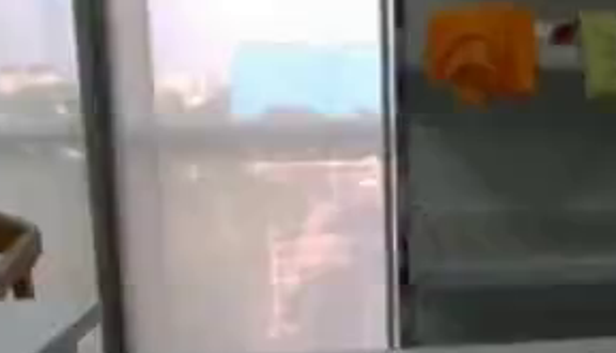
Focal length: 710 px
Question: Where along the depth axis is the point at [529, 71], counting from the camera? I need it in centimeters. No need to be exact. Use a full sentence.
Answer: In this image, the depth of the point at [529, 71] is roughly 111 cm.

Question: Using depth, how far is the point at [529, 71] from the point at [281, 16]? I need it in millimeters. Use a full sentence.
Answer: The actual distance between the point at [529, 71] and the point at [281, 16] is close to 784 mm.

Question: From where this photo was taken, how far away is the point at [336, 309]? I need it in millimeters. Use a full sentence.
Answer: Seen from the camera, the point at [336, 309] lies at a depth of 1791 mm.

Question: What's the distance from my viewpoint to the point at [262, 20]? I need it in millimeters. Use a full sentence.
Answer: Seen from the camera, the point at [262, 20] lies at a depth of 1753 mm.

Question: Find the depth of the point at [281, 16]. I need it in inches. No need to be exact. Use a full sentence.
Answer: Along the camera's viewing axis, the point at [281, 16] is 69 in out.

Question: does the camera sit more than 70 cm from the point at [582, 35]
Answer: Yes

